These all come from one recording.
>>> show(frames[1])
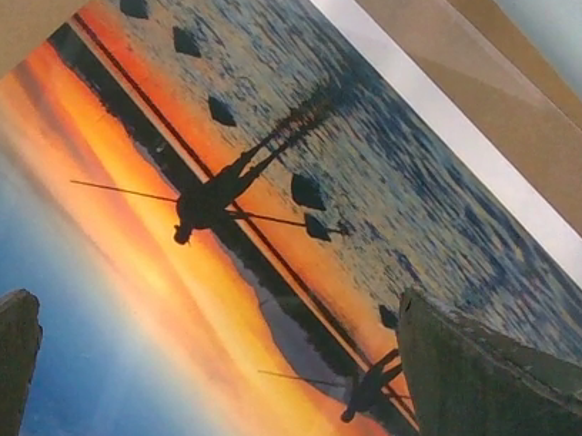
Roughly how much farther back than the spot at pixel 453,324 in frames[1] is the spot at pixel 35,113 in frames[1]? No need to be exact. Roughly 0.18 m
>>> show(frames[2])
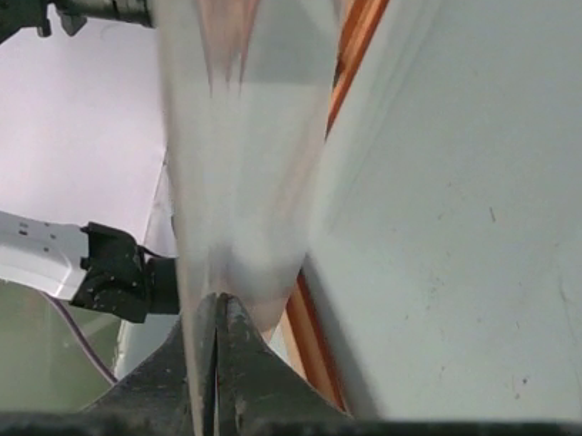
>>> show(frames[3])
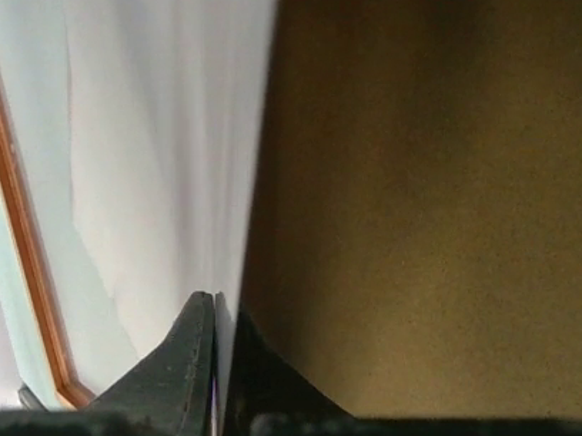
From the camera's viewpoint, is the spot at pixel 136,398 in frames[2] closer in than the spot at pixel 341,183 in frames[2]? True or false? True
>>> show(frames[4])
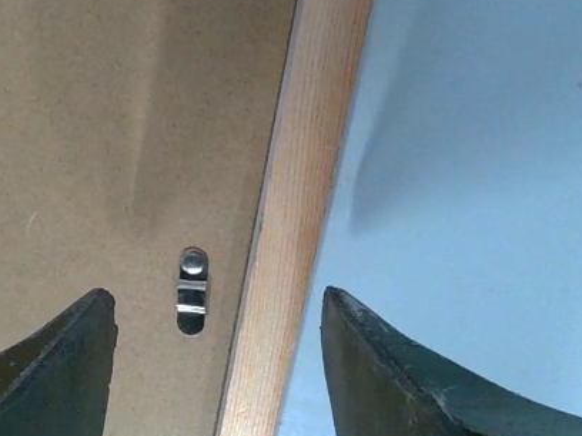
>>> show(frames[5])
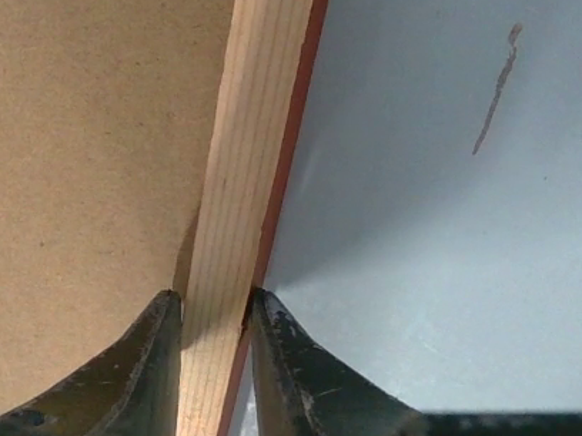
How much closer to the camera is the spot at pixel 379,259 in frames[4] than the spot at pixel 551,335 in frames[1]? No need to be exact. 0.14 m
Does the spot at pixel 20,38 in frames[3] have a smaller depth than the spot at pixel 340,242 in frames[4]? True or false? False
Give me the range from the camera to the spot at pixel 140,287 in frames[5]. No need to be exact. Roughly 0.16 m
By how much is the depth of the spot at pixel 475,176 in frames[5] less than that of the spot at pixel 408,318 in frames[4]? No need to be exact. 0.03 m
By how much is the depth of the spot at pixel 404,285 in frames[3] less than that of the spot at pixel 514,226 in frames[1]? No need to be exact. 0.11 m
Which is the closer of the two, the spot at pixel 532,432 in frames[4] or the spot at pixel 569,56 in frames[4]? The spot at pixel 532,432 in frames[4]
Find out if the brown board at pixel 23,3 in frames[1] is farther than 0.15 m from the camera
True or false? True
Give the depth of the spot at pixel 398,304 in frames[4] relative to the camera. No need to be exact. Roughly 0.16 m
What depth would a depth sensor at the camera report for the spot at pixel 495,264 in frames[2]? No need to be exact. Roughly 0.30 m
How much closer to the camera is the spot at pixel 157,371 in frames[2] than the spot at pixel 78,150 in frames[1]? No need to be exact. 0.21 m
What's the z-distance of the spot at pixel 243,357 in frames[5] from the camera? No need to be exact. Roughly 0.16 m
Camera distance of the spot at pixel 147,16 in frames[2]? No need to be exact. Roughly 0.42 m
